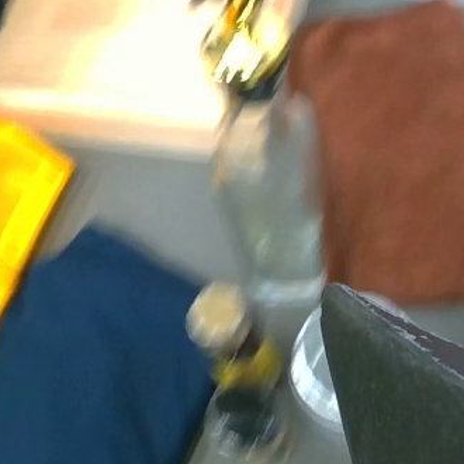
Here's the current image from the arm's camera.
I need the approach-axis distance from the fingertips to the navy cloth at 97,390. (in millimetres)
The navy cloth at 97,390 lies ahead of the gripper tips, along the gripper axis, by 85 millimetres.

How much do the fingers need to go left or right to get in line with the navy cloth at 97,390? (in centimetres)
The lateral move that lines the hand up with the navy cloth at 97,390 is 5.0 centimetres left.

